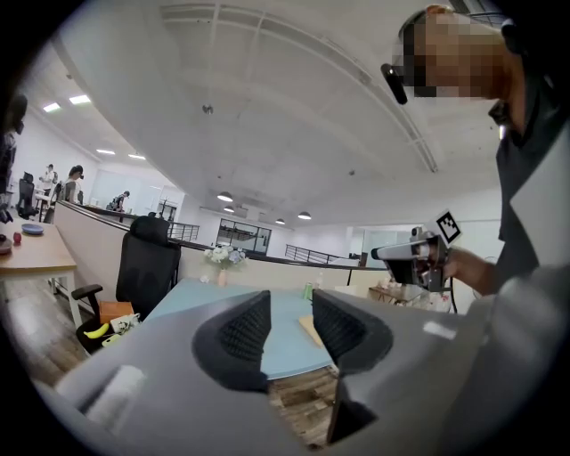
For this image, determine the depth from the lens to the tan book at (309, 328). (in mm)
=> 572 millimetres
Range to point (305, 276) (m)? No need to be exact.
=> 1.28 metres
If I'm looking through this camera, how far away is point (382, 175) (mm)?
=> 3408 millimetres
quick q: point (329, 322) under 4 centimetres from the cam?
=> nope
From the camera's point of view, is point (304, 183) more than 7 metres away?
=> nope
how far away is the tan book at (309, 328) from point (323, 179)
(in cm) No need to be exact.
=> 436 centimetres
